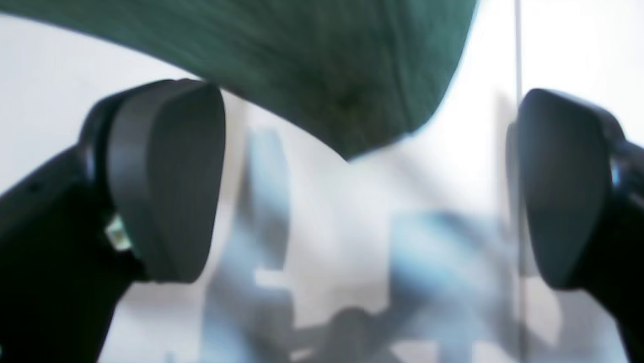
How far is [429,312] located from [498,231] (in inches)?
1.48

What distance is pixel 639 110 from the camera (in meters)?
0.136

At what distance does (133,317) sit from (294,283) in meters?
0.066

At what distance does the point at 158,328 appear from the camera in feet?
0.613

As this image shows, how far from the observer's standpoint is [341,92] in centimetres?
16.0

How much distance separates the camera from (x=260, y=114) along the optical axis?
0.554 feet

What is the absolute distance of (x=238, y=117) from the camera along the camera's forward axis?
170 millimetres

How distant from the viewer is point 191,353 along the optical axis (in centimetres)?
18.5

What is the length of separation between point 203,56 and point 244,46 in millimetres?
16

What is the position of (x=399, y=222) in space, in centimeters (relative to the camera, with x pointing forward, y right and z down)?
(16.1, 2.8, 1.4)

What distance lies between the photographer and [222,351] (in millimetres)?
182

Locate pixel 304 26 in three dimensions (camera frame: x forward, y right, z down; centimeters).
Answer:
(15.8, -0.6, -5.3)

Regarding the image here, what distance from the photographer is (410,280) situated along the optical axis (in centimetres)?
16.2

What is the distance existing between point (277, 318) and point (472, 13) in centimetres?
12.8

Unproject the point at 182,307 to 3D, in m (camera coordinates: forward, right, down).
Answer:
(0.184, -0.052, 0.048)

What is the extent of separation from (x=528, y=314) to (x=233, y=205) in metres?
0.110

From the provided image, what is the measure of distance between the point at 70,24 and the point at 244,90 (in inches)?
2.82

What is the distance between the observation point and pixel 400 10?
0.492 ft
